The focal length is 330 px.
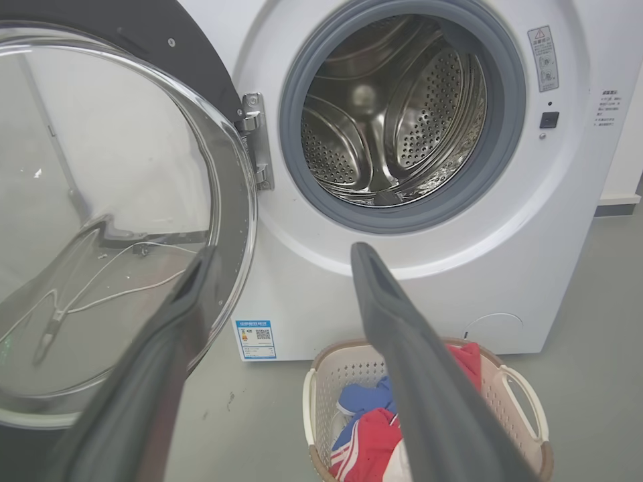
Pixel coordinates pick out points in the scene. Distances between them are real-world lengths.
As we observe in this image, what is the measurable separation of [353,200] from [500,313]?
0.349m

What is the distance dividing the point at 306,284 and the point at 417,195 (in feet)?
0.795

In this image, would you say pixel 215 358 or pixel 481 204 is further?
pixel 215 358

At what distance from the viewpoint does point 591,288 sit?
874 mm

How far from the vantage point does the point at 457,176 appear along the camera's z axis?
1.745ft

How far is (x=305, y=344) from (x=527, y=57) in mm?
589

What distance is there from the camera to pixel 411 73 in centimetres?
74.5

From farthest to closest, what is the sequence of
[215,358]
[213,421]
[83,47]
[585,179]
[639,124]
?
1. [639,124]
2. [215,358]
3. [213,421]
4. [585,179]
5. [83,47]

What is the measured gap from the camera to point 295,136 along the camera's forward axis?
1.565ft

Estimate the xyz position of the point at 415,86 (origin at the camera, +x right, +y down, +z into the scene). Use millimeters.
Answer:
(216, -357, 758)

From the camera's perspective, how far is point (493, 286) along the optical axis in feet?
1.934

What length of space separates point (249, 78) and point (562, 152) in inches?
18.08

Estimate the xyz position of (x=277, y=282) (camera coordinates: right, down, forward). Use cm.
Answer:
(-8.0, 7.5, 58.4)

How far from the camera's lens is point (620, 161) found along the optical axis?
1082 millimetres

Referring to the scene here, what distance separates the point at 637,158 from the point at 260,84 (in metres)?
1.300

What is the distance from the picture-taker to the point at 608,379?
2.114ft

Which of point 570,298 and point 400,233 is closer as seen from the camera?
point 400,233

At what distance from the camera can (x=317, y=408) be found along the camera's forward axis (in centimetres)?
49.8

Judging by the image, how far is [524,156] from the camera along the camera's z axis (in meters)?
0.491

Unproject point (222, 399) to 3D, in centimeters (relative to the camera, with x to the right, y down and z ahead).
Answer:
(-20.2, 32.1, 65.3)

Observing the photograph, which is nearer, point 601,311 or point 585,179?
point 585,179

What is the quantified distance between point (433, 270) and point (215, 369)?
507mm

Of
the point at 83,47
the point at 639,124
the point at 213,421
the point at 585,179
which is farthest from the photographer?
the point at 639,124
